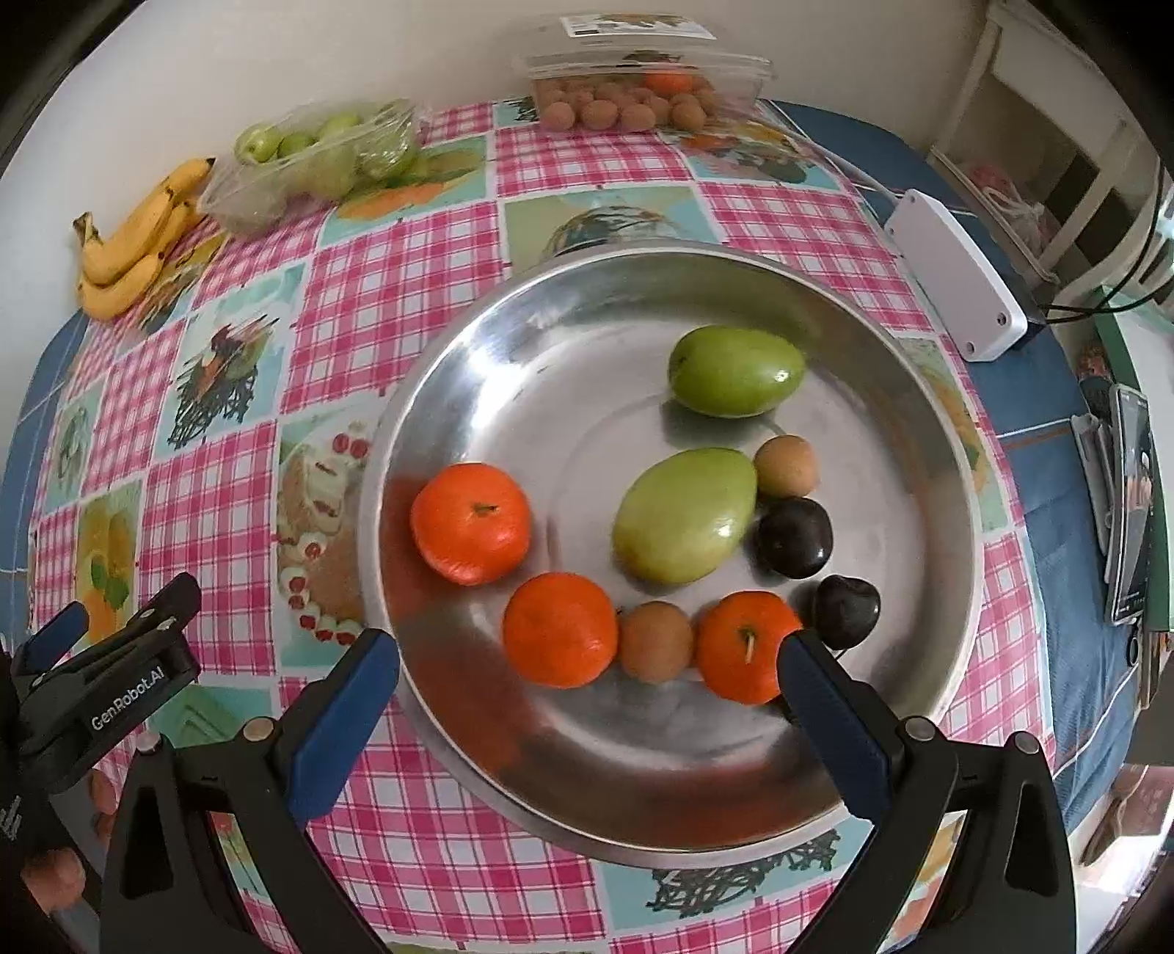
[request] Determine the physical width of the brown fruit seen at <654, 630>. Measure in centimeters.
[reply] About 2.3 centimeters
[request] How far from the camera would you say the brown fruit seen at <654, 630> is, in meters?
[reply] About 0.130 meters
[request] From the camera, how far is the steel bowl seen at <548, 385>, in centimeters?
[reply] About 17.6 centimeters
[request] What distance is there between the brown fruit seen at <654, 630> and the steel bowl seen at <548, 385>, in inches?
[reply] About 4.1 inches
